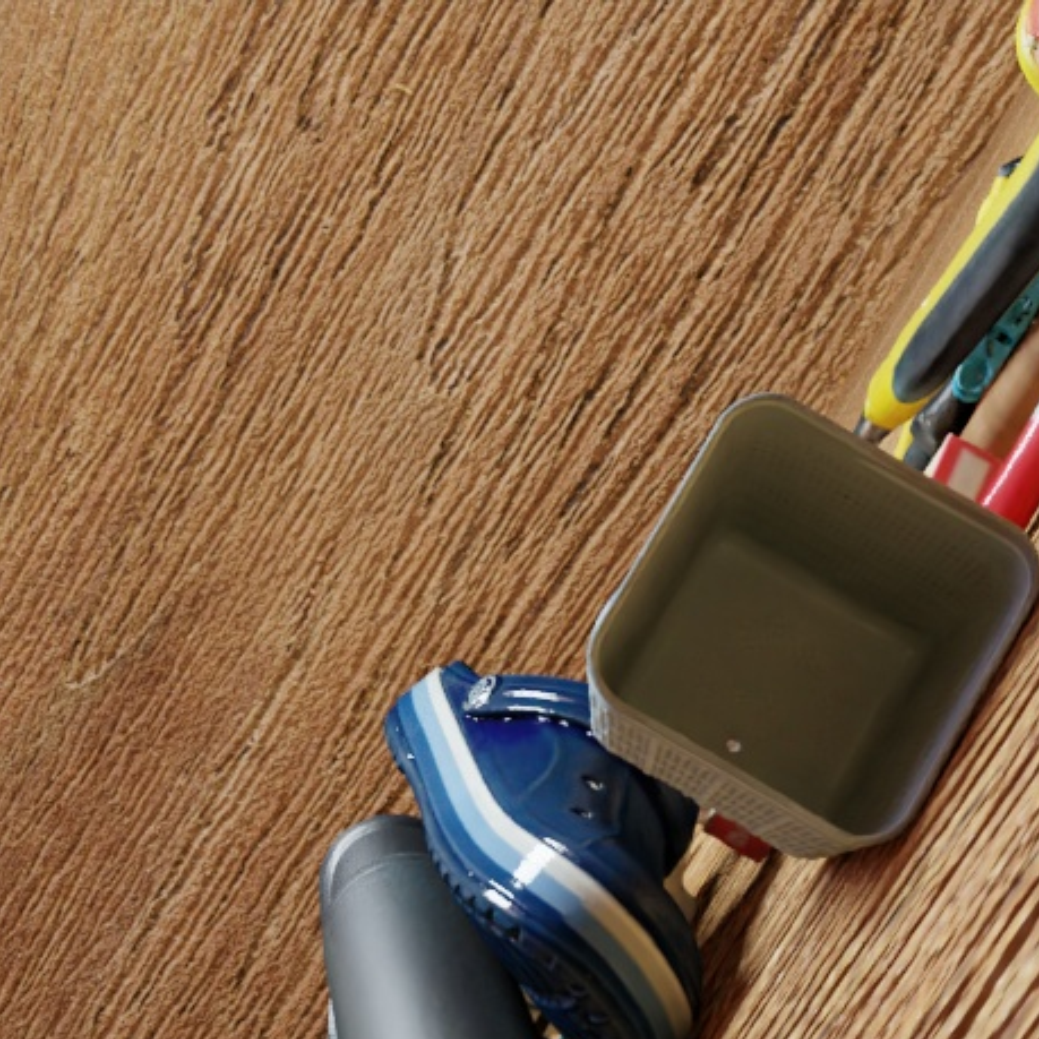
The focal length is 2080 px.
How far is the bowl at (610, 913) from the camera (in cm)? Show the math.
Edge pixels: (613, 760), (628, 1038)
Actual span ≈ 12.7 cm
Apparent span = sqrt((628 - 613)^2 + (1038 - 760)^2) = 278 px
Depth = focal length * actual span / apparent span = 2080 * 12.7 / 278 = 95.0 cm
